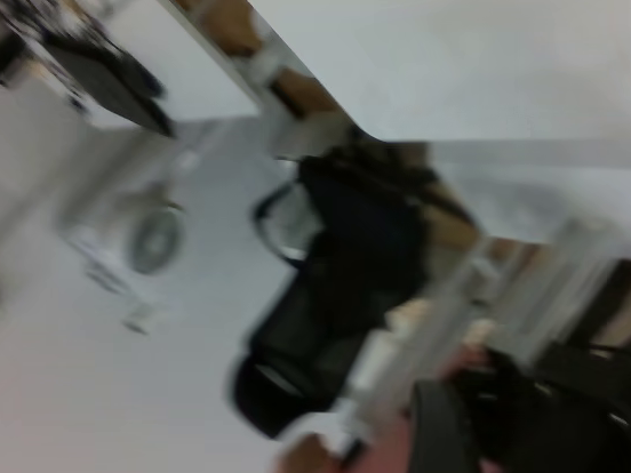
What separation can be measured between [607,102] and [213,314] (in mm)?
2878

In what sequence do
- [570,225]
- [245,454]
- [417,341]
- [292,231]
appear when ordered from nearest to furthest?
[570,225] < [417,341] < [292,231] < [245,454]

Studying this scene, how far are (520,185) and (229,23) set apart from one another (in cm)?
186.9

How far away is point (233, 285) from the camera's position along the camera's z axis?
325.7cm

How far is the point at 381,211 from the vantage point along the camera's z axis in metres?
2.303

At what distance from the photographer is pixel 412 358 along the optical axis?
1.566 m

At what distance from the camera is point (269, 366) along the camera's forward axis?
2.653 meters

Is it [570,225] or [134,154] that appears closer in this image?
[570,225]

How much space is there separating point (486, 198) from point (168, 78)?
0.696 meters

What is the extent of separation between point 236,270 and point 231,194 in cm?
35.5

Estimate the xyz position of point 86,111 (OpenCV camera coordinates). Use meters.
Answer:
(-0.764, -0.418, 2.327)

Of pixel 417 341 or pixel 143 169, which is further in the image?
pixel 143 169

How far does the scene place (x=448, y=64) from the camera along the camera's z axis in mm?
581

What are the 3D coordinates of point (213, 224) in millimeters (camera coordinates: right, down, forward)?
(-470, -55, 3189)

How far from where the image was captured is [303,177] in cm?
244.2

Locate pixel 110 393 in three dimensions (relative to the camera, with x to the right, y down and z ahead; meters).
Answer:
(-0.933, 0.716, 3.169)

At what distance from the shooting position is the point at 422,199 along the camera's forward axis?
8.368 feet

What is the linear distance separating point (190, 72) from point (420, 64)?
799mm

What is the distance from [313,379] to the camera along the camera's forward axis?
2.634m

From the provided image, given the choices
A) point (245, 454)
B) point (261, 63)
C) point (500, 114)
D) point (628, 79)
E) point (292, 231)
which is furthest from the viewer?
point (245, 454)

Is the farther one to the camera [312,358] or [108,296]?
[108,296]

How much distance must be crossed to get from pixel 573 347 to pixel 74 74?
5.426 ft

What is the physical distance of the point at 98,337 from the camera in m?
3.137
